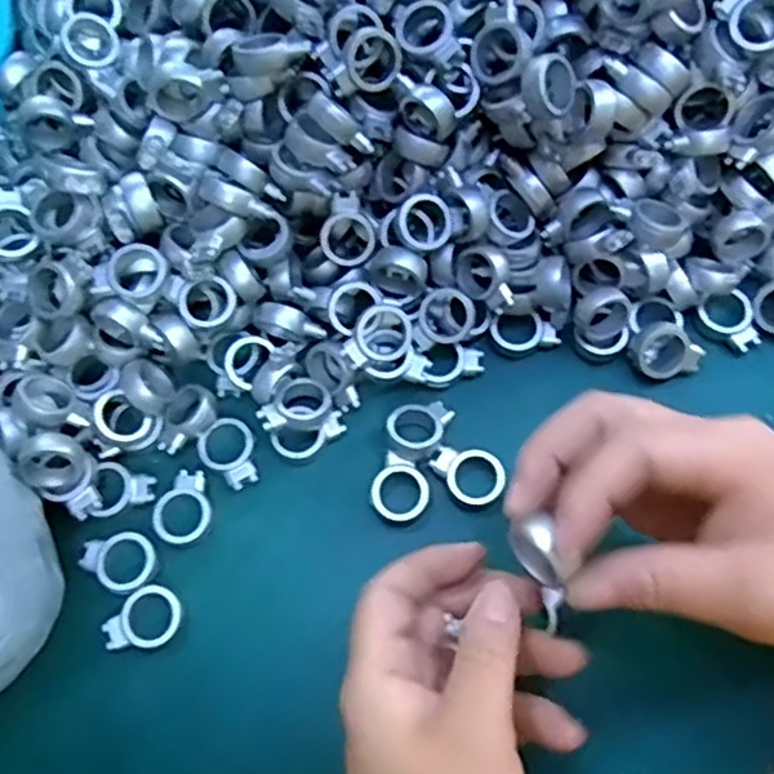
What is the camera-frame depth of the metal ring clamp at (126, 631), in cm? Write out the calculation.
Opposite edges: (102, 625), (181, 624)
Physical size across the line of sight ≈ 3.4 cm
Size in pixels = √((181 - 102)² + (625 - 624)²) = 79 px
Focal length ≈ 740 px
Depth = focal length · physical size / size in pixels = 740 · 3.4 / 79 = 31.8 cm
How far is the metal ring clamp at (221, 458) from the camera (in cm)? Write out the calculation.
Opposite edges: (234, 417), (234, 490)
Physical size across the line of sight ≈ 3.4 cm
Size in pixels = 490 - 417 = 73 px
Depth = focal length · physical size / size in pixels = 740 · 3.4 / 73 = 34.5 cm
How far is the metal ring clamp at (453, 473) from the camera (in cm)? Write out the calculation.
Opposite edges: (429, 466), (504, 466)
Physical size across the line of sight ≈ 3.4 cm
Size in pixels = 504 - 429 = 75 px
Depth = focal length · physical size / size in pixels = 740 · 3.4 / 75 = 33.5 cm
